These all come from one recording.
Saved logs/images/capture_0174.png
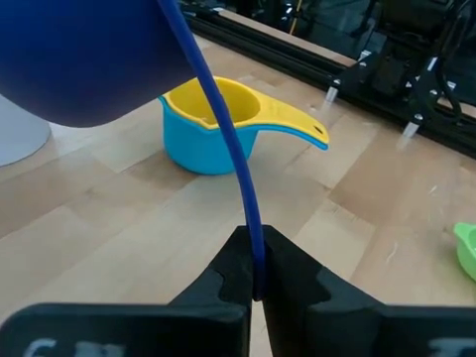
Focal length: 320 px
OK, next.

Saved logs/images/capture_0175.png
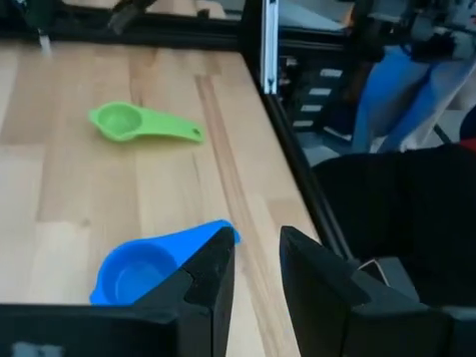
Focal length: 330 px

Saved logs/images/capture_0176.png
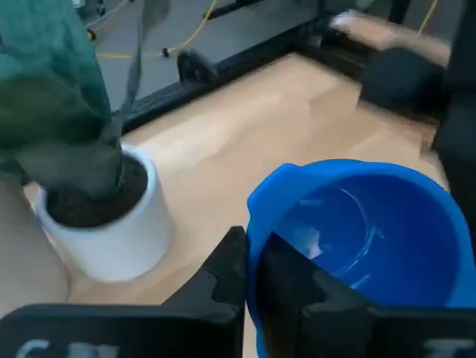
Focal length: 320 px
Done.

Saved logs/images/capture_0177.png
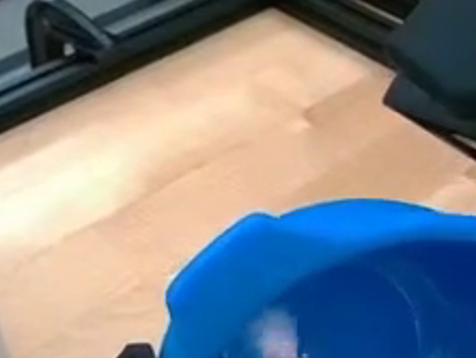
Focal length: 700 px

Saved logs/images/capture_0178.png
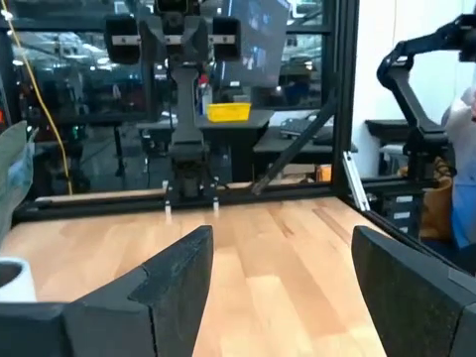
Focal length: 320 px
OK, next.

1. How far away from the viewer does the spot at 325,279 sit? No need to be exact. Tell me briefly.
I'd estimate 46 cm.
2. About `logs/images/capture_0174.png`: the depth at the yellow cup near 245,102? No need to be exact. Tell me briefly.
I'd estimate 29 cm.
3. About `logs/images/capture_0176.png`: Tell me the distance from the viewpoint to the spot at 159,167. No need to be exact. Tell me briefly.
Roughly 36 cm from the viewpoint.
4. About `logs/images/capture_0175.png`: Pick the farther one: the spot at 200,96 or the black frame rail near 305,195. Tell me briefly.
The spot at 200,96, it's more distant.
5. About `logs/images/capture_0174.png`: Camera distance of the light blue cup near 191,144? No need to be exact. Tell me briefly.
That's 25 cm.
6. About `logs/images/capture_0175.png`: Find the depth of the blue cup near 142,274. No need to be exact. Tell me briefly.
It's about 29 cm away.
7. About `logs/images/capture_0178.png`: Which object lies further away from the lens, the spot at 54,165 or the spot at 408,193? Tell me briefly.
The spot at 54,165 is the farther one.
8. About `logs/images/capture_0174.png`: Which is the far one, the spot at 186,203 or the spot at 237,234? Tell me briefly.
the spot at 186,203
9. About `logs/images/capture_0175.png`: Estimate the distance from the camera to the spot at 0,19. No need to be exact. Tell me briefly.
That's 43 cm.
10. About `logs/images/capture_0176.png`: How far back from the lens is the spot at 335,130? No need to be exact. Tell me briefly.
I'd say 40 cm.
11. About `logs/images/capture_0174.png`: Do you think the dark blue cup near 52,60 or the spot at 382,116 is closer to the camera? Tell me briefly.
That's the dark blue cup near 52,60.
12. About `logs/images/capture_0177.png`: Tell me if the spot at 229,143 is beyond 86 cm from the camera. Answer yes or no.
No
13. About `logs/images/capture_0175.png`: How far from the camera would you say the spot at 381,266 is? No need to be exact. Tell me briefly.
29 cm from the camera.
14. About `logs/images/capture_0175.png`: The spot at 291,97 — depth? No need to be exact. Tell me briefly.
66 cm, roughly.
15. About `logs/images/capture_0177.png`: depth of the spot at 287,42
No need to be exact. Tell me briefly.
52 cm from the camera.
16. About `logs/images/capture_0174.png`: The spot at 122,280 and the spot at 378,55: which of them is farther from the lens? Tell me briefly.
That's the spot at 378,55.
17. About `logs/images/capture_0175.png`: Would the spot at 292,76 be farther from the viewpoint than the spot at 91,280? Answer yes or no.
Yes
